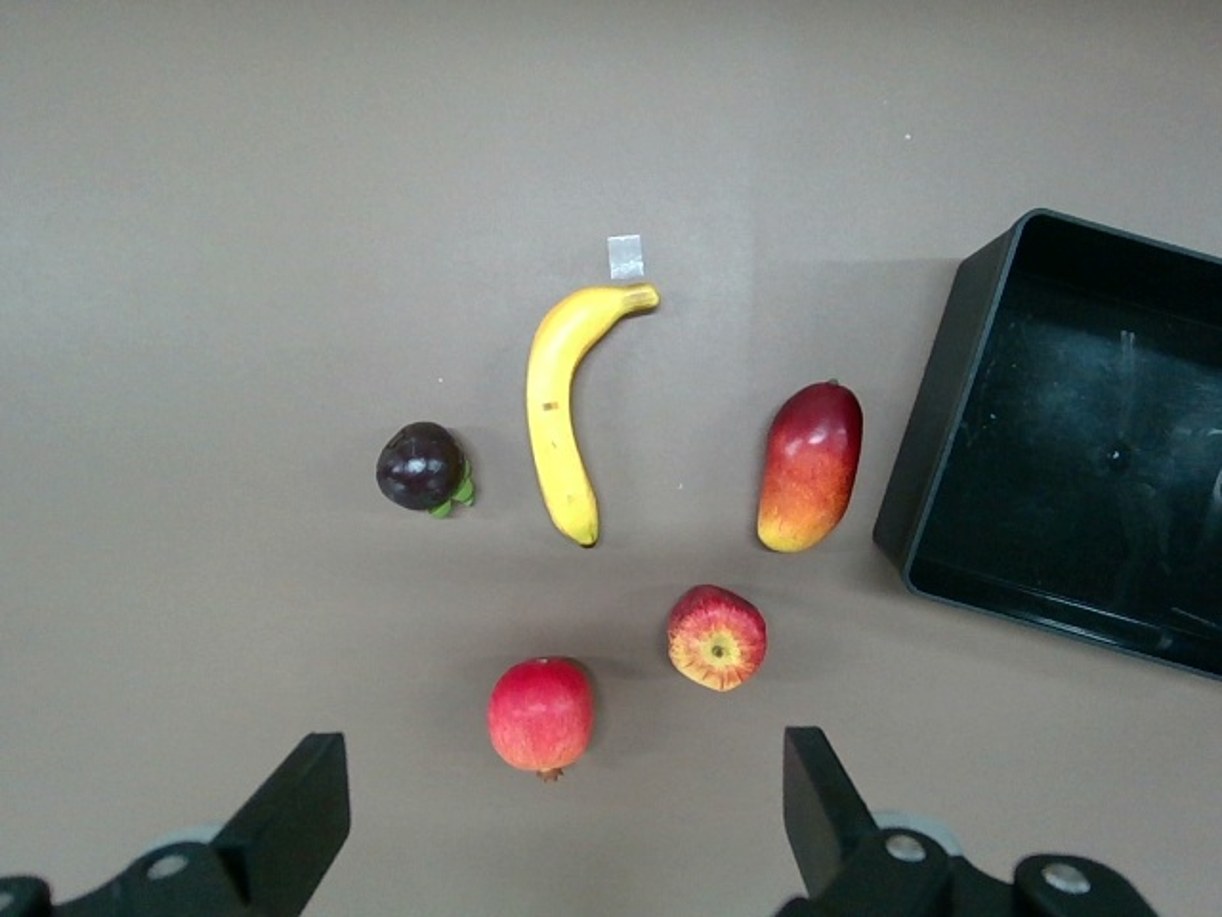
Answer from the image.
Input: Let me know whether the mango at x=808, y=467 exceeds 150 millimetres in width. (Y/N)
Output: N
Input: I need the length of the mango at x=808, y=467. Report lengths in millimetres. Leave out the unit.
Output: 115
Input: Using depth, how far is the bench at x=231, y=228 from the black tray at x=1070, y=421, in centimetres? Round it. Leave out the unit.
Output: 63
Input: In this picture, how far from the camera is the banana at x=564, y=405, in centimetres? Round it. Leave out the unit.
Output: 51
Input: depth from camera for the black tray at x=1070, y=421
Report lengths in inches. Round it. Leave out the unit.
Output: 21
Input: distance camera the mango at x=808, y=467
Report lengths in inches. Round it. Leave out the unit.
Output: 19
